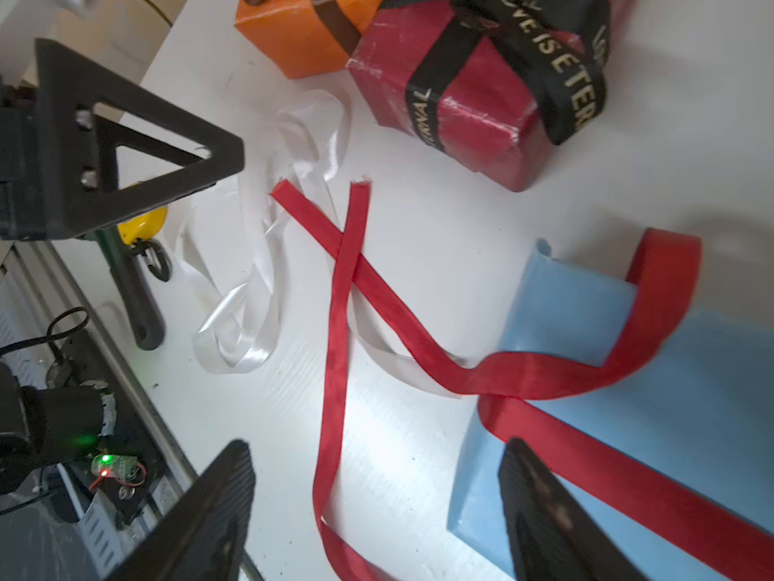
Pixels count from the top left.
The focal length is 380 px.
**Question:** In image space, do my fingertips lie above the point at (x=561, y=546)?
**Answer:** Yes

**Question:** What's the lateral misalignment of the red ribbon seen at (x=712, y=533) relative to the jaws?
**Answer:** Right by 127 mm

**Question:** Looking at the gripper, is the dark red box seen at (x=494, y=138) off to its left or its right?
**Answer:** Right

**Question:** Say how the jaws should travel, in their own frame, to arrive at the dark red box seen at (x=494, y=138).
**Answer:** Right by 71 mm, then up by 41 mm, then forward by 162 mm

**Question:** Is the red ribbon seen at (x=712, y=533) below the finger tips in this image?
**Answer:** Yes

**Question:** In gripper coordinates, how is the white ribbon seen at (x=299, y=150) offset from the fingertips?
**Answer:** Left by 69 mm, then up by 4 mm, then forward by 293 mm

